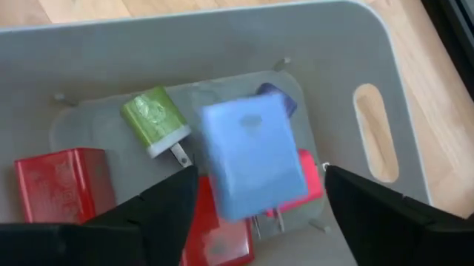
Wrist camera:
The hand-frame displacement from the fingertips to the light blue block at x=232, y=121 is 13 mm left, 21 mm up and 14 mm forward.
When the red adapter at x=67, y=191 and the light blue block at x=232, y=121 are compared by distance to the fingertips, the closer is the light blue block.
